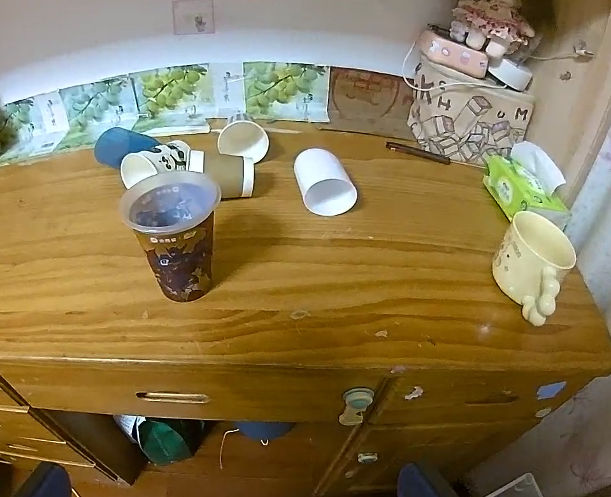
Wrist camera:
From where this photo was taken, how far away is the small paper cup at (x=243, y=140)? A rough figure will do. about 0.56 metres
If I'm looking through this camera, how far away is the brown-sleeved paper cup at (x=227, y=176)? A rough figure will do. about 0.47 metres
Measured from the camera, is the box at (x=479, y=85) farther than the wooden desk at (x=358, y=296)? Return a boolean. true
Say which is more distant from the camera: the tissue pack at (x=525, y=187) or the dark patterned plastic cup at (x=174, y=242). the tissue pack
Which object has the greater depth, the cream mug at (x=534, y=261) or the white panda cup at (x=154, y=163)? the white panda cup
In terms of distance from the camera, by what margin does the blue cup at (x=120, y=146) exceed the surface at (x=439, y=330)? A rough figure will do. about 0.14 metres
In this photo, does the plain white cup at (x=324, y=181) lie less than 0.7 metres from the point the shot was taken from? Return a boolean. true
